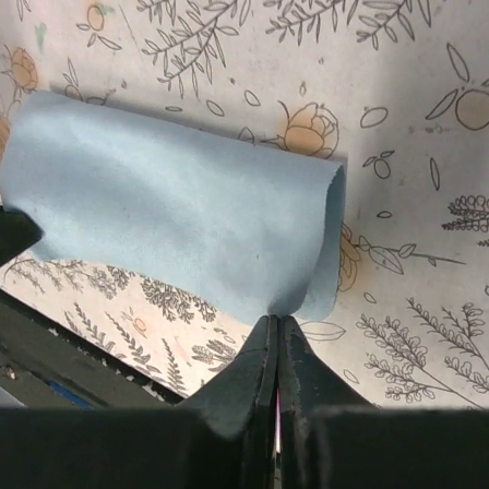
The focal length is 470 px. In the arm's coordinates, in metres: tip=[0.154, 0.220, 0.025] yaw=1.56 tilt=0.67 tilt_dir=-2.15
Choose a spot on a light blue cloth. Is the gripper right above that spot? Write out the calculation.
Light blue cloth: pixel (159, 199)
Going straight down, the gripper lands at: (306, 300)
Gap right in the picture ≈ -0.054 m
Gap up in the picture ≈ 0.028 m
Picture right, in the arm's axes = (cos(yaw), sin(yaw)) = (cos(1.56), sin(1.56)) = (0.011, 1.000)
Picture up, in the arm's axes = (-sin(yaw), cos(yaw)) = (-1.000, 0.011)
Move = gap right × picture right + gap up × picture up = -0.054 × (0.011, 1.000) + 0.028 × (-1.000, 0.011) = (-0.029, -0.054) m
Goal = tip + move = (0.154, 0.220) + (-0.029, -0.054) = (0.125, 0.166) m
Length of the move = √((-0.029)² + (-0.054)²) = 0.061 m
Lined up (within 0.02 m)? 0.061 ≥ 0.02, so no
